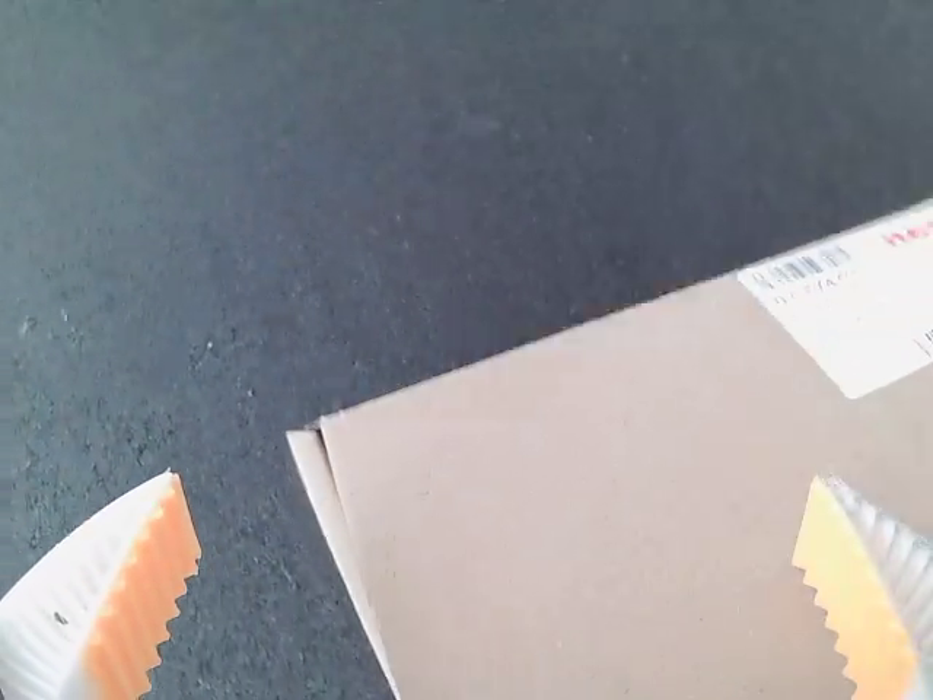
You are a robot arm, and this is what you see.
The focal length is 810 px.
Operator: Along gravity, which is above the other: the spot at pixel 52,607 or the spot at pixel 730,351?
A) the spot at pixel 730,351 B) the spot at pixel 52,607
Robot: B)
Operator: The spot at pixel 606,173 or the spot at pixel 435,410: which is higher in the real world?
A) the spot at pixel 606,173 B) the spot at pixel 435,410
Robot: B)
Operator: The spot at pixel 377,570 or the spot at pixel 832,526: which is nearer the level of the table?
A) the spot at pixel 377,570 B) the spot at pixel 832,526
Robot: A)
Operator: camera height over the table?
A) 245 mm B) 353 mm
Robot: A)
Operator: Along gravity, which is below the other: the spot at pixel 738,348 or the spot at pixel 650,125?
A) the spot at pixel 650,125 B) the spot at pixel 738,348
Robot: A)
